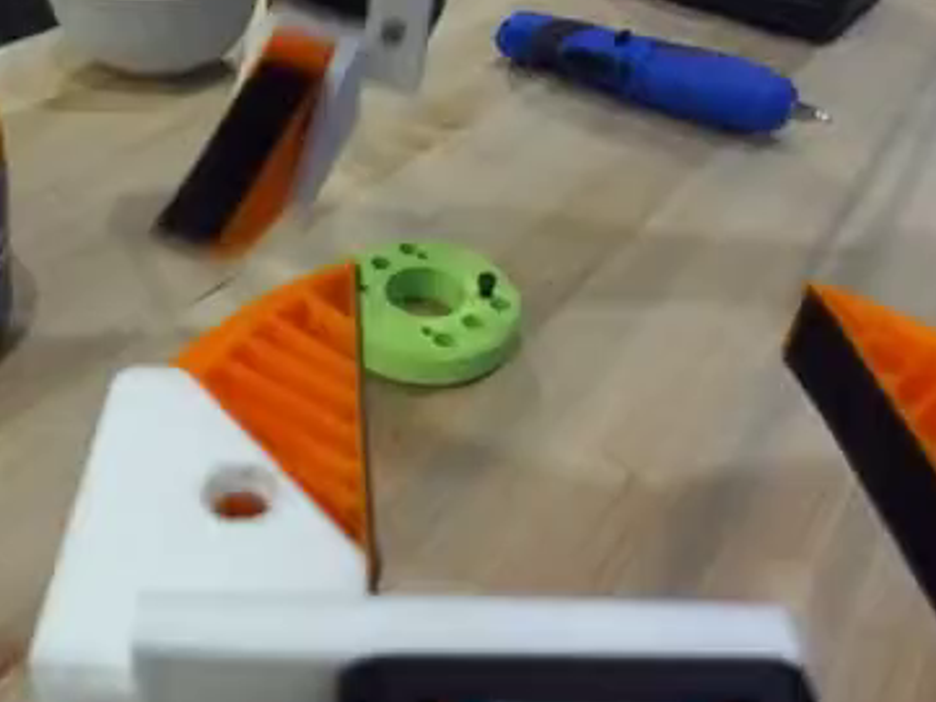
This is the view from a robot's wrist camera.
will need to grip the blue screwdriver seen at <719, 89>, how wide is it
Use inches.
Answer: ~1.7 inches
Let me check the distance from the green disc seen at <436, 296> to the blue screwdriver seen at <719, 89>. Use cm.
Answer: ~27.2 centimetres
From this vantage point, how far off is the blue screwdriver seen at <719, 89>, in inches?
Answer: ~23.6 inches
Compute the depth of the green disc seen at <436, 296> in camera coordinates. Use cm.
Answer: ~45.5 centimetres
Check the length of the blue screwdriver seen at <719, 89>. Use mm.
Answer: ~232 millimetres
